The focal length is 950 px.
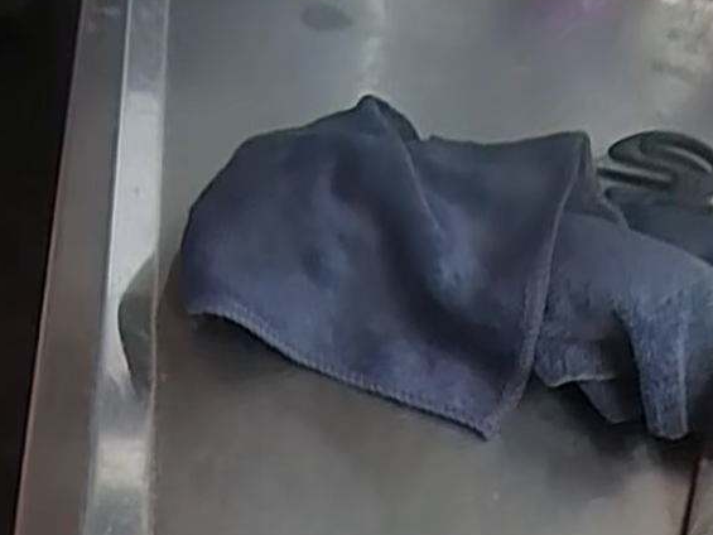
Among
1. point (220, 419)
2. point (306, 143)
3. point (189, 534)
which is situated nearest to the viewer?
point (189, 534)

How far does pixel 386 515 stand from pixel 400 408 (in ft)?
0.15

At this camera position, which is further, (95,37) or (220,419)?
(95,37)

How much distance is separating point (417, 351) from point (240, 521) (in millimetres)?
100

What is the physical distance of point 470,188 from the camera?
0.39m

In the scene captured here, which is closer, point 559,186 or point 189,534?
point 189,534

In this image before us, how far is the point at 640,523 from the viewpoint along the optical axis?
1.140 feet

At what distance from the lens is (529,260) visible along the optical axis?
13.85 inches

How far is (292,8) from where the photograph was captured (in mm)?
539

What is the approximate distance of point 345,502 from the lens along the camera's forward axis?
1.083ft

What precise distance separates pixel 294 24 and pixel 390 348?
0.768ft

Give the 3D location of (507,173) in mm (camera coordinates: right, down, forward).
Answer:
(60, -37, 397)

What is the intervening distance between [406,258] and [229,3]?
0.753 ft

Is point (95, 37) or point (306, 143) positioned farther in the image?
point (95, 37)

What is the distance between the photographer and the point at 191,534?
0.31 m

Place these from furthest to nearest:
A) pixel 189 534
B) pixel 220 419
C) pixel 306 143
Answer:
pixel 306 143 → pixel 220 419 → pixel 189 534

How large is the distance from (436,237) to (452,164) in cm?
5.4

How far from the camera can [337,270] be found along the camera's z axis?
0.37 meters

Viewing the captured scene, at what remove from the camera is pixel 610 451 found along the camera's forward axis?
1.198ft

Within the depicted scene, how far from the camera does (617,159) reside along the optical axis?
0.47 metres

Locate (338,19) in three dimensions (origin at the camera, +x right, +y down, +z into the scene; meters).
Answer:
(-0.011, -0.135, 0.536)

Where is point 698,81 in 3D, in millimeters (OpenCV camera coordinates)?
(186, -101, 561)
